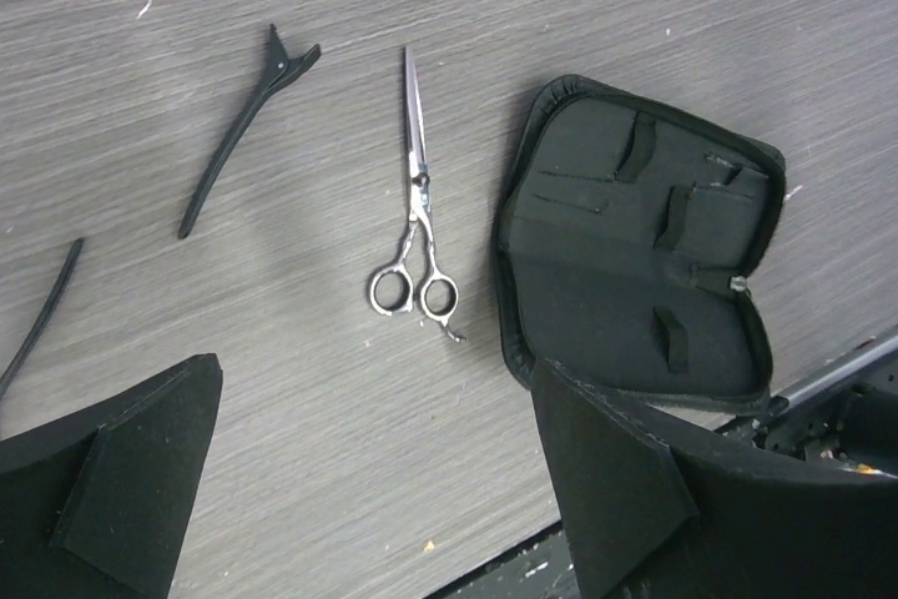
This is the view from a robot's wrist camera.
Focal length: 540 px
**Question:** What direction, left or right, puts the gripper in line with the blade at pixel (415, 121)?
**Answer:** Right

**Question:** Fingertips to the case at pixel (639, 206): how far?
**Answer:** 274 mm

**Question:** how far forward along the tool axis is the blade at pixel (415, 121) relative to the finger tips
**Answer:** 185 mm

